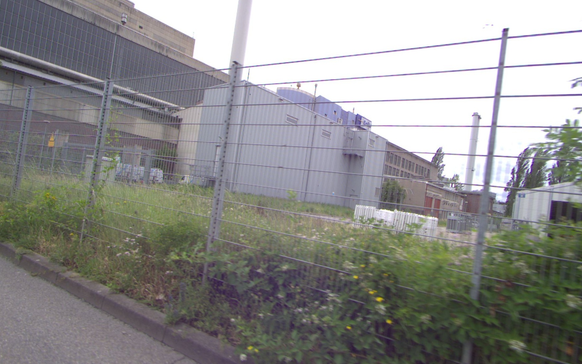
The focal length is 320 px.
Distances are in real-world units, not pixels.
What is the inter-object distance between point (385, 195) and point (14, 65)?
75460mm

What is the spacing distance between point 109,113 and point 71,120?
1.07 meters

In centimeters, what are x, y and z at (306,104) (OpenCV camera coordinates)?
(15, -69, 301)

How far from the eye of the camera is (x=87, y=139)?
4.98 m

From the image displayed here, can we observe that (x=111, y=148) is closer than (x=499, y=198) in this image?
No

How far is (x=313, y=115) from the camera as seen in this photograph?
9.72ft

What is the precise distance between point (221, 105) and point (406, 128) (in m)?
2.00

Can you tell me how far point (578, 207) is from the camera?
2219 mm

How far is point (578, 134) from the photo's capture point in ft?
8.27

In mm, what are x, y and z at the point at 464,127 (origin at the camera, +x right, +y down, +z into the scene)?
(1234, -371, 2276)

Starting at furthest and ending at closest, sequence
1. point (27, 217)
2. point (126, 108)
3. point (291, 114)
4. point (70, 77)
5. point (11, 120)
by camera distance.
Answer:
point (70, 77), point (11, 120), point (27, 217), point (126, 108), point (291, 114)

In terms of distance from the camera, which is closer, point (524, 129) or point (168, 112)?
point (524, 129)

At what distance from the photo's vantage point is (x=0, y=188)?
6.58 metres

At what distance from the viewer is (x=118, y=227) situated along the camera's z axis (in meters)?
5.12

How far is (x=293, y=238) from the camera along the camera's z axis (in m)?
4.26

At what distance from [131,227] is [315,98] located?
3.25 metres

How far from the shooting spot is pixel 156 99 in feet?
14.1

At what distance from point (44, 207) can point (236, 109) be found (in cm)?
350

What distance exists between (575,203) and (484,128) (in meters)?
0.75

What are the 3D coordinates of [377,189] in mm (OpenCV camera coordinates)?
(14305, 1170, 52563)

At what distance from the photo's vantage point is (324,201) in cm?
4688

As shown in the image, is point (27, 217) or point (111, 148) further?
point (27, 217)

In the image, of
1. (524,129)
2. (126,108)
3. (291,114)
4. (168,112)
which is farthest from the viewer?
(126,108)
